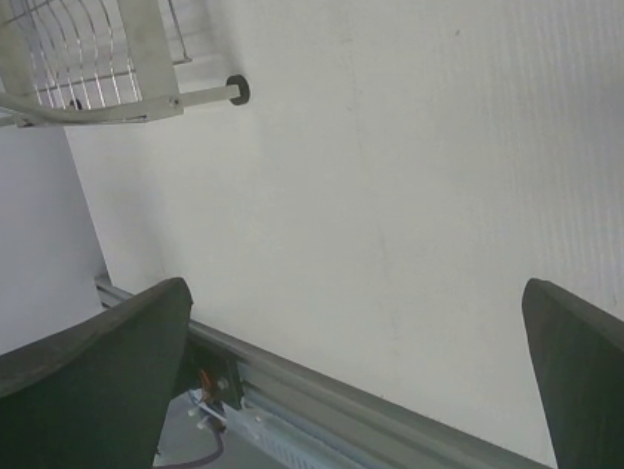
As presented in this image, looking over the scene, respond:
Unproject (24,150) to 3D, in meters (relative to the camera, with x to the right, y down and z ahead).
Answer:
(-0.412, -0.121, 0.859)

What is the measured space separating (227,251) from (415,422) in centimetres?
24.7

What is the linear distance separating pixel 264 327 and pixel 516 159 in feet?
1.109

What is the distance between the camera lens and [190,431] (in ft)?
2.698

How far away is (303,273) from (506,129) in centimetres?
23.5

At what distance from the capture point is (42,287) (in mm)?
900

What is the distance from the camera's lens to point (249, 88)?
0.453m

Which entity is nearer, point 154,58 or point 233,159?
point 154,58

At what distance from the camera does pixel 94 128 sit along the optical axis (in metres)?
0.747

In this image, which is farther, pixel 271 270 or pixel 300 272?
pixel 271 270

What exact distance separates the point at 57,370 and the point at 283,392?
0.501 m

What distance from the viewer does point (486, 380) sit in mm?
360

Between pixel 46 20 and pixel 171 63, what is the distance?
369 millimetres

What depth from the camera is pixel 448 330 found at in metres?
0.371

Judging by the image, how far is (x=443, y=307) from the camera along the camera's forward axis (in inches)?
14.48

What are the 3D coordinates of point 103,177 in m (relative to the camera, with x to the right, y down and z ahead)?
(-0.275, -0.076, 0.785)

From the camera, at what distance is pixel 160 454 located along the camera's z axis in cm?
98.3

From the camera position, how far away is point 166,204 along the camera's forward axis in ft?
2.125

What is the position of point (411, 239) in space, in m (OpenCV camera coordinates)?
(0.064, 0.003, 0.370)

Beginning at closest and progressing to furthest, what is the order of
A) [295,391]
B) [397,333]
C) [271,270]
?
[397,333] → [271,270] → [295,391]

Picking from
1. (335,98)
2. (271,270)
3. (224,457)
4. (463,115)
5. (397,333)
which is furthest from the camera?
(224,457)

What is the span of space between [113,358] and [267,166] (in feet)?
1.215
